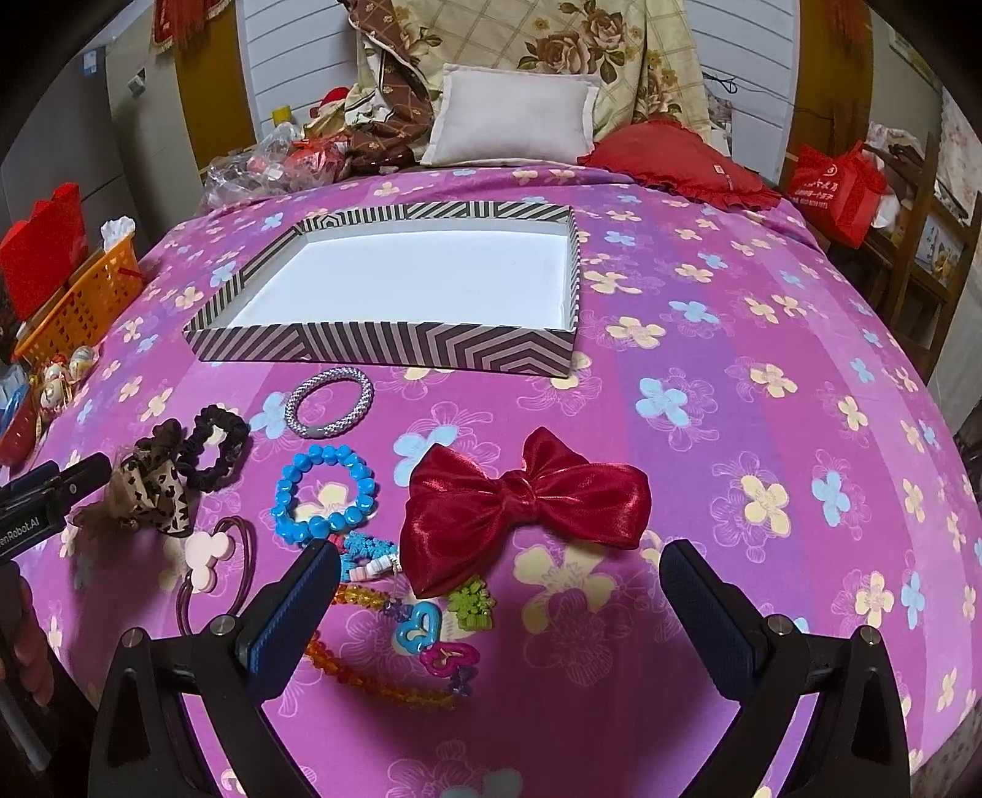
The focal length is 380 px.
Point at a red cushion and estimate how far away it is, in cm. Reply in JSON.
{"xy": [682, 165], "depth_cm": 50.6}
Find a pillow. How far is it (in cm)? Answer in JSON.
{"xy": [515, 116], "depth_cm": 66.9}
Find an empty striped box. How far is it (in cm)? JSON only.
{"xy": [393, 350], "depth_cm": 23.3}
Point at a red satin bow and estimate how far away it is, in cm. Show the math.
Location: (527, 498)
Edges: (401, 529), (642, 471)
Size in pixels = √((642 − 401)² + (529 − 471)²) = 248 px
True size ≈ 10.8 cm
Distance = focal length × true size ÷ size in pixels = 380 × 10.8 ÷ 248 = 16.5 cm
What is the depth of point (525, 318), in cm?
27.2
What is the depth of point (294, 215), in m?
0.496
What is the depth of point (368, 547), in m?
0.163
